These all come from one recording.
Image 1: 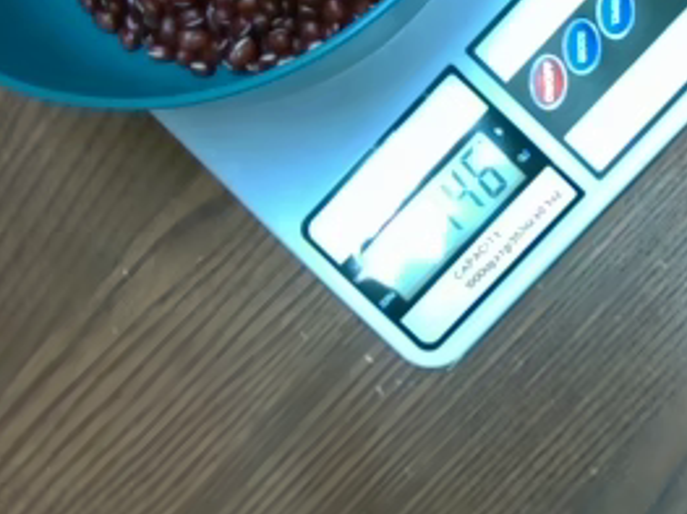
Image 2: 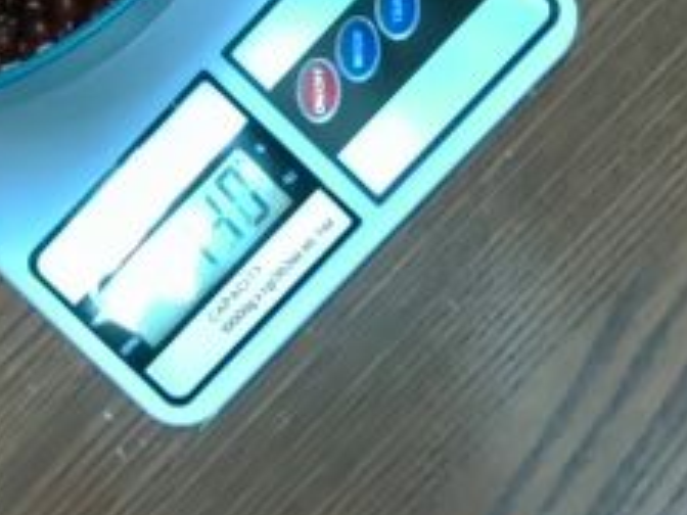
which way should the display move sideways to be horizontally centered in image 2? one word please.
right

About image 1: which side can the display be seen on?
right

